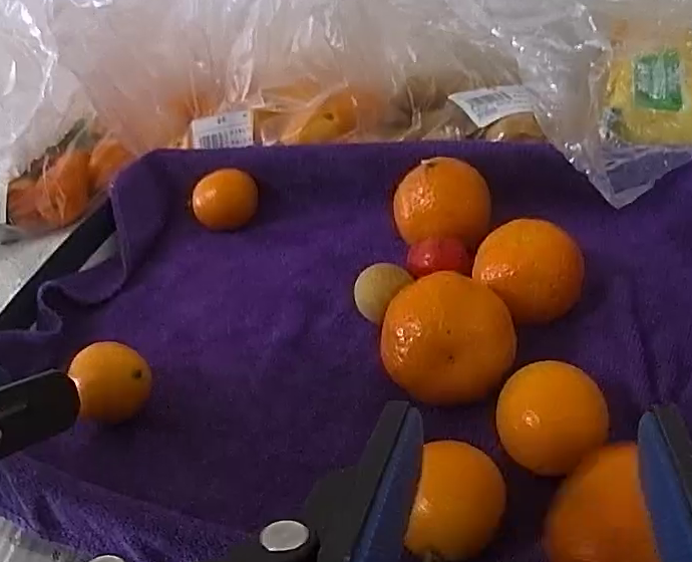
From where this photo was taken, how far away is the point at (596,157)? 20.1 centimetres
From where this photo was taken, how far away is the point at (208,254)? 31.9 centimetres
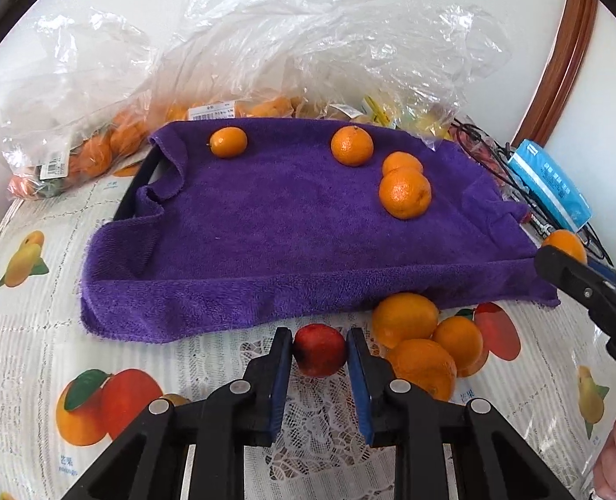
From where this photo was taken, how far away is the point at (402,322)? 12.9 centimetres
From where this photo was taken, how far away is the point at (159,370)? 11.8 centimetres
